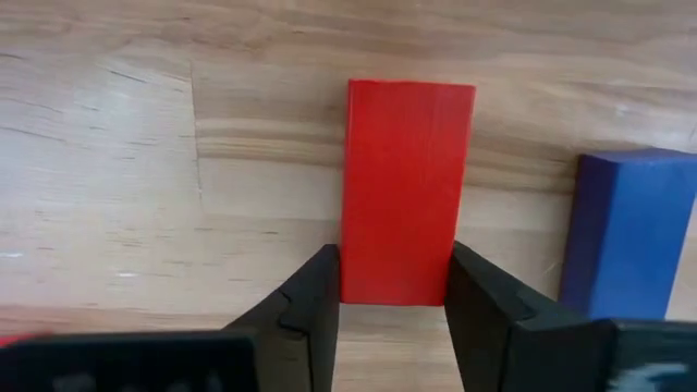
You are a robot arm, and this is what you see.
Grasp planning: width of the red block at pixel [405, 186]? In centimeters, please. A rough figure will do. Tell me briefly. The red block at pixel [405, 186]: about 3 cm.
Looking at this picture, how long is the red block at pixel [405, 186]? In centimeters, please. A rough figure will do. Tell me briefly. Approximately 6 cm.
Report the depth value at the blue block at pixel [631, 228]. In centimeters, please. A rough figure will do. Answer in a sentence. It's about 10 cm away.
